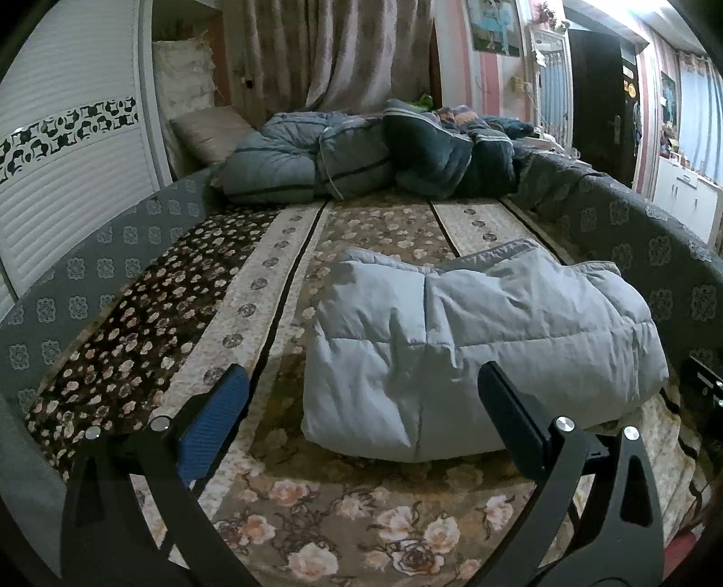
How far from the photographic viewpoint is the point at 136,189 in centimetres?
98.0

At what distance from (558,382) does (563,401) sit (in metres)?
0.03

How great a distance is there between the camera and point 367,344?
0.29m

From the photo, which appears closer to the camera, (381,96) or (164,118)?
(164,118)

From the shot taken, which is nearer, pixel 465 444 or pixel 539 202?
pixel 465 444

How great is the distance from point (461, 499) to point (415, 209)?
897 mm

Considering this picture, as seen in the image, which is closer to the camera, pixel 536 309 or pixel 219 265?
pixel 536 309

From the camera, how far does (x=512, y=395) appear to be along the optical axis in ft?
0.27

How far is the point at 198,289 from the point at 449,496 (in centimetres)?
73.5

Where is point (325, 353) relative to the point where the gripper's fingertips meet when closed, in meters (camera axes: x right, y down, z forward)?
(-0.037, 0.033, 0.162)

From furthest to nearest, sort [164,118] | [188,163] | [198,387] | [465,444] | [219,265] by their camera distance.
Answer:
[188,163] > [164,118] > [219,265] > [198,387] > [465,444]

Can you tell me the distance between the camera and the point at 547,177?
2.519ft

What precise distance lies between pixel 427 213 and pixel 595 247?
566mm

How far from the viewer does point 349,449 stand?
25.9cm

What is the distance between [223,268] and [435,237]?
62.1 centimetres

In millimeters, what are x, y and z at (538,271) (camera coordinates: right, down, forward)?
(227, -23, 304)

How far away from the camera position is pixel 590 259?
57.2 centimetres

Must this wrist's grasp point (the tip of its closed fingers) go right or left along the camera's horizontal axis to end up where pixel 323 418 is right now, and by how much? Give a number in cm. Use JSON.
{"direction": "left", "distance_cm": 3.7}

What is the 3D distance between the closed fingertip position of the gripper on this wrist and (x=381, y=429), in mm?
166

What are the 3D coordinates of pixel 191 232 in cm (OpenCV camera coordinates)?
(-70.6, -23.8, 100.6)

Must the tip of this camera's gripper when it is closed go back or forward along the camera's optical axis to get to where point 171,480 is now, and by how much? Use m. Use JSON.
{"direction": "back", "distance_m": 0.085}

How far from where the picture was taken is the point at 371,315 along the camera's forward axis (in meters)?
0.31

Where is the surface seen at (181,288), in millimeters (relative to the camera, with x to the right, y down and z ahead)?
(-516, -3, 691)

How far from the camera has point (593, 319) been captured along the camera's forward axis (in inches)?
10.13

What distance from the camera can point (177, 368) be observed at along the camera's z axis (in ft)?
1.45

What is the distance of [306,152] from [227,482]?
1.23 metres

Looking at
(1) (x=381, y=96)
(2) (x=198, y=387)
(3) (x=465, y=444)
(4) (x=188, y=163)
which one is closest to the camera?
(3) (x=465, y=444)
